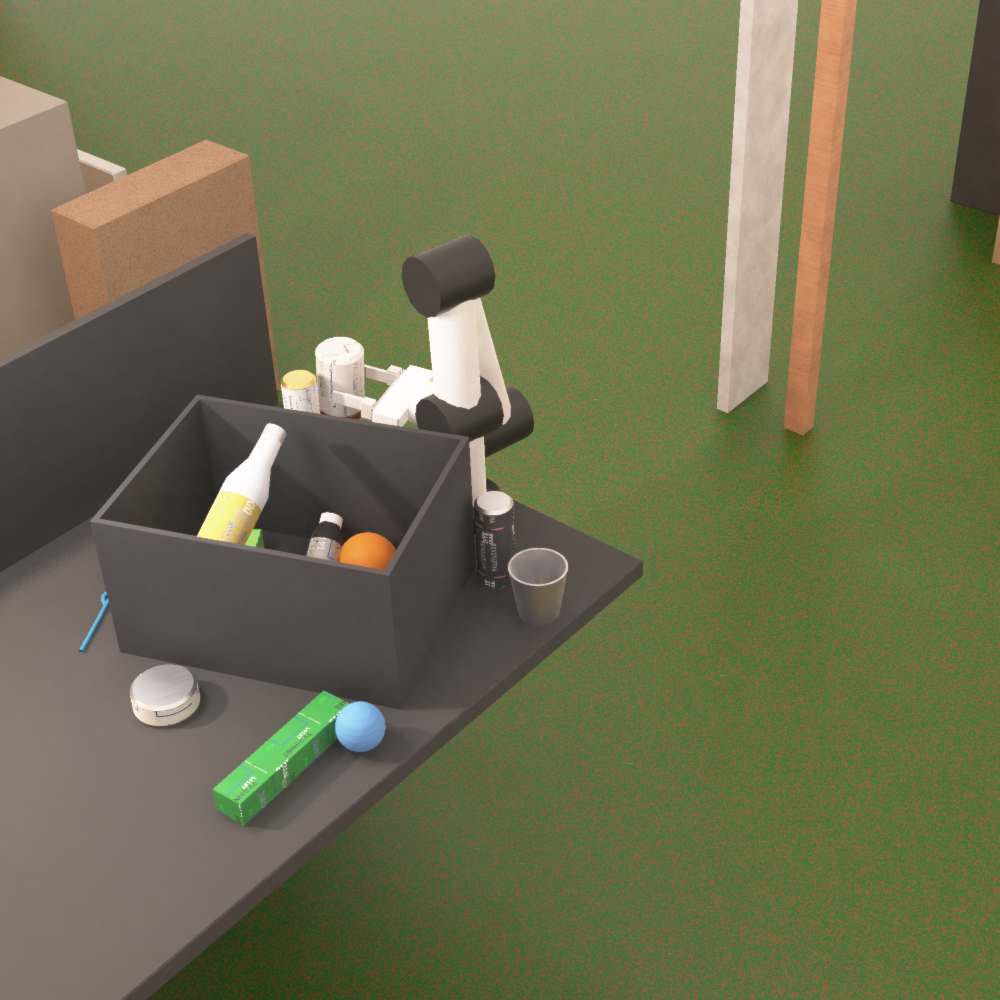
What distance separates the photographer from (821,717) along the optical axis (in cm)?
294.1

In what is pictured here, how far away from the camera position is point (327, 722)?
1.973 m

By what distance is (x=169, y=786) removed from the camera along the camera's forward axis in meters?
1.947

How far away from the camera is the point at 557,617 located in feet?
7.124

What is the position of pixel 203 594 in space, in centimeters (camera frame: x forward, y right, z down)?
(202.7, -37.3, 11.9)

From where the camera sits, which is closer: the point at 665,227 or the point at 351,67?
the point at 665,227

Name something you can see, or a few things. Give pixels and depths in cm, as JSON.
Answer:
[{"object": "box", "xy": [279, 760], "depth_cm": 192.4}, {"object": "cup", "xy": [538, 584], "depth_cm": 210.6}]

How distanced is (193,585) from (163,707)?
0.156m

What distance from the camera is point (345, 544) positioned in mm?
2193

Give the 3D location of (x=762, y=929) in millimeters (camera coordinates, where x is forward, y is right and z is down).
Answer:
(2566, 418, 685)

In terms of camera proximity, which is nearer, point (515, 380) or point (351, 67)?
point (515, 380)

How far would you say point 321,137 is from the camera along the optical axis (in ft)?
16.591

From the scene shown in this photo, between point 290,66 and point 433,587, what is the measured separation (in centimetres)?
385.5

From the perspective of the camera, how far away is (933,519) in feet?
11.155

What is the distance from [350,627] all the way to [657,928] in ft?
2.973

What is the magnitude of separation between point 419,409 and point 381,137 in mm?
2982

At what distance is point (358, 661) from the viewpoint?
2.012 m

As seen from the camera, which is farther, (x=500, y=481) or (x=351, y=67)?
(x=351, y=67)
